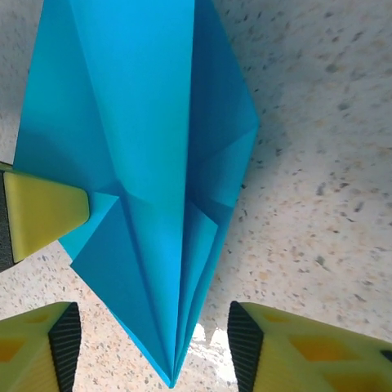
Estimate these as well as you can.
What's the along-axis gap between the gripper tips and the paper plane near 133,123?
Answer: Around 2.3 in forward.
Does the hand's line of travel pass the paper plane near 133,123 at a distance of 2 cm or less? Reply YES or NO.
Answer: NO
